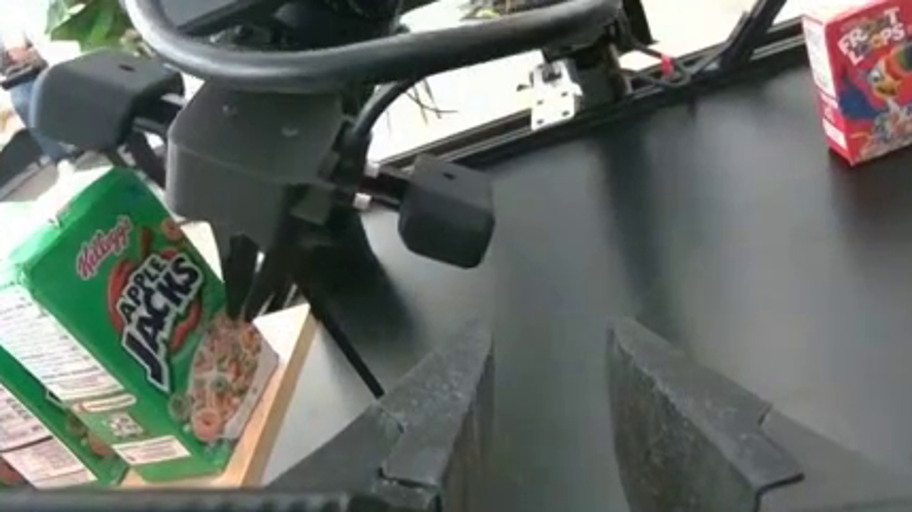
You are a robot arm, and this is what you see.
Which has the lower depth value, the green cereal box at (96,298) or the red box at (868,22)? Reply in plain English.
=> That's the green cereal box.
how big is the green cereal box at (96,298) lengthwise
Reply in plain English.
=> I make the green cereal box at (96,298) about 5 inches.
